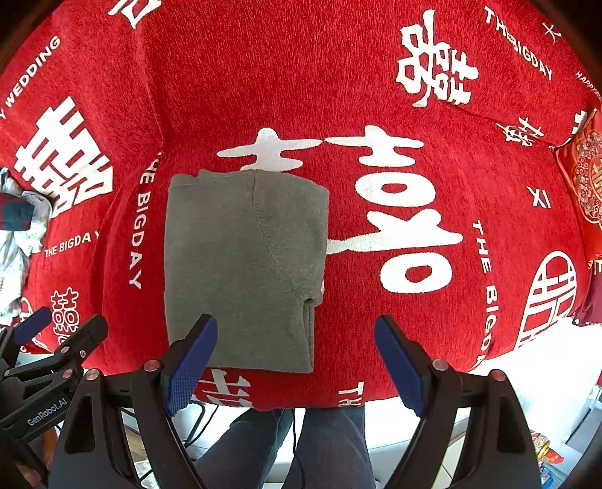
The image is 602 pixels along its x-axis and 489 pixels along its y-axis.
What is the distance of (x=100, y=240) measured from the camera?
39.4cm

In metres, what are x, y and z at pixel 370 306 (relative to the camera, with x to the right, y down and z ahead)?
(0.102, 0.071, 0.306)

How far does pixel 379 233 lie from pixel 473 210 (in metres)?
0.222

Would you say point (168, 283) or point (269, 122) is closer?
point (168, 283)

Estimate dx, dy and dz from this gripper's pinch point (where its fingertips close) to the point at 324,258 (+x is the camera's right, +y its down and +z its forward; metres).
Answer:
(0.034, -0.034, 0.156)

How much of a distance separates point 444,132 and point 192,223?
1.767ft

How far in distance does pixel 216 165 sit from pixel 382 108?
0.332 metres

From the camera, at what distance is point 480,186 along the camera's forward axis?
358mm

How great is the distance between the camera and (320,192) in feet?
1.019

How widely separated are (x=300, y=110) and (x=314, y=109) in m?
0.026

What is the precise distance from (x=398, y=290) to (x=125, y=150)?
61.5 centimetres

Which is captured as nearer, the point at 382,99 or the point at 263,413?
the point at 382,99

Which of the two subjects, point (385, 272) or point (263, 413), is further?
point (263, 413)

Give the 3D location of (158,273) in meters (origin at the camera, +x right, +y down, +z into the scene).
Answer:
(-0.233, 0.030, 0.343)

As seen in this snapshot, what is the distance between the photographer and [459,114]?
34.4 cm

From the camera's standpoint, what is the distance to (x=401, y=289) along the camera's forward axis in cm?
30.7

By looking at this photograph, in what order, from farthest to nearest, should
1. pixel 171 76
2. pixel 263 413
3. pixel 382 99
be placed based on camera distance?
pixel 263 413
pixel 382 99
pixel 171 76

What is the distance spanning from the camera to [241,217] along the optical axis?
296 millimetres

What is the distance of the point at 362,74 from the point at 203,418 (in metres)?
1.286

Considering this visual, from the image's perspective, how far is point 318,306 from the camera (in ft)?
1.019

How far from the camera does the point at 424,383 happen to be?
0.210 feet

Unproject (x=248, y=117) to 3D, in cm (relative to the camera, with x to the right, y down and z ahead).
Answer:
(-8.9, -25.5, 36.5)

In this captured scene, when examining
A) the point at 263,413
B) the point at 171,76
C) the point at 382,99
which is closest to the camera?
the point at 171,76

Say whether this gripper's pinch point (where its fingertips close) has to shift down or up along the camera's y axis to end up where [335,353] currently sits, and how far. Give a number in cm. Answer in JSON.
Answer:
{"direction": "down", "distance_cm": 10.0}

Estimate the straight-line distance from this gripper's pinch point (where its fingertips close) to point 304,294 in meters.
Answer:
0.136

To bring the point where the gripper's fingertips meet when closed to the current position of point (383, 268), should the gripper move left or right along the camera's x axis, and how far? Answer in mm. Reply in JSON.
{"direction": "right", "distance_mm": 124}

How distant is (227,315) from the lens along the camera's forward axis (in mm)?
274
